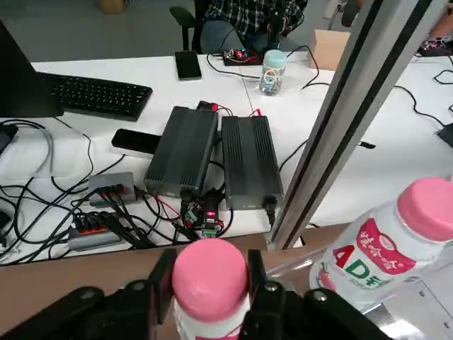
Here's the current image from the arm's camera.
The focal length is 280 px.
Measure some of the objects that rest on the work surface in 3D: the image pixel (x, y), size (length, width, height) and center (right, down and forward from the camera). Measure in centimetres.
- gray power strip: [77, 241]; [10.0, 3.7, 2.6]; [-26.0, 14.3, 53.9] cm
- black metal power supply: [180, 162]; [23.8, 12.1, 6.1]; [-9.6, -4.0, 66.4] cm

